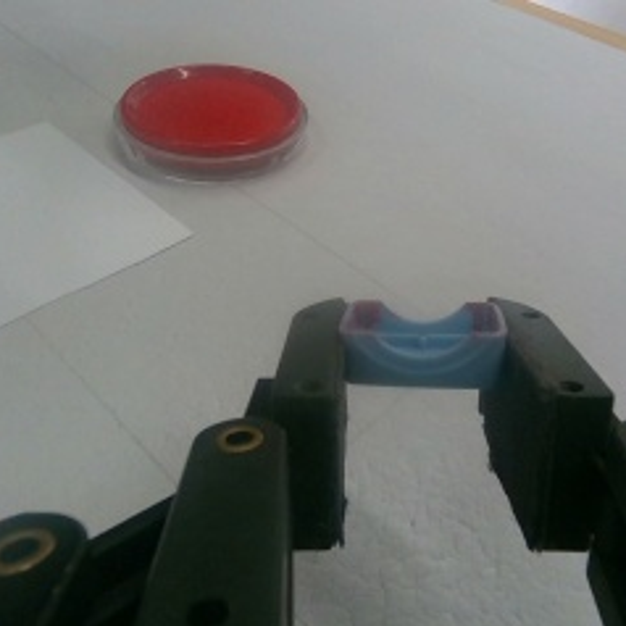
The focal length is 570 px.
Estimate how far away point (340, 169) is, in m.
0.245
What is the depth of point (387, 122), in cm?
27.8
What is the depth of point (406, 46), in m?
0.346
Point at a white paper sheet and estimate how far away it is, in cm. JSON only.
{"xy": [53, 222], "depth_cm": 20.2}
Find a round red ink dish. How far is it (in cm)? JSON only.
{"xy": [209, 117], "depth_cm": 23.9}
